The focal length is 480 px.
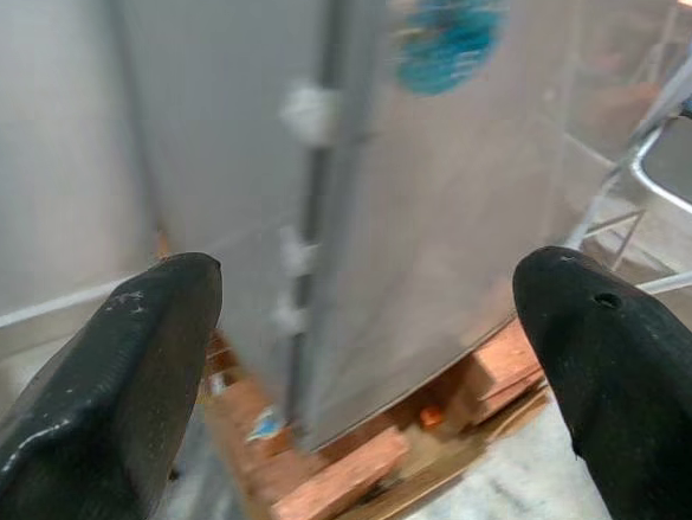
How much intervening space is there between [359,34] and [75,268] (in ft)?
2.59

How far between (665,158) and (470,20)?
29.01 inches

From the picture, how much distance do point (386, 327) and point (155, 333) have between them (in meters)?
0.40

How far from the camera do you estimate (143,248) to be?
884 millimetres

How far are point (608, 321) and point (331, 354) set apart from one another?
0.37 m

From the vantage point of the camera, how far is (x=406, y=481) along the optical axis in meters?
0.77

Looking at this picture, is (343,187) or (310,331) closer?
(343,187)

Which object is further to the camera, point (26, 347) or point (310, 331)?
point (26, 347)

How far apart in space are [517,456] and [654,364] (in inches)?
35.35

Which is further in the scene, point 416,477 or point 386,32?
point 416,477

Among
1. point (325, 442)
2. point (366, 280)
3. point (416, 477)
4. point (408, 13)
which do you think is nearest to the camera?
point (408, 13)

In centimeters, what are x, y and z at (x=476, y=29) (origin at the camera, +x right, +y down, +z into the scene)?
(6.7, -11.9, 24.7)

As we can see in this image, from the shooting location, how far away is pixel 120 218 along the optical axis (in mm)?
823

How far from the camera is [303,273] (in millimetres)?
363

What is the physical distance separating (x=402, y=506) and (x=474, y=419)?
0.621 feet

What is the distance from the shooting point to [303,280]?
36.9 cm

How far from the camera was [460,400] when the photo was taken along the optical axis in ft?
2.72

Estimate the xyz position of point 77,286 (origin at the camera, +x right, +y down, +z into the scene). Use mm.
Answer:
(-480, 47, 858)

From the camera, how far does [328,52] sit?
0.23 m

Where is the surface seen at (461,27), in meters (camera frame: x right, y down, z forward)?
(0.058, -0.116, 0.240)

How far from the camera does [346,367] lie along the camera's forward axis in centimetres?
46.7

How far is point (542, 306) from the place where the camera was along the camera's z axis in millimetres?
91

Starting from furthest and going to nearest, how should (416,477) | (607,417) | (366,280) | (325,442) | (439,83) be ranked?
(416,477) → (325,442) → (366,280) → (439,83) → (607,417)
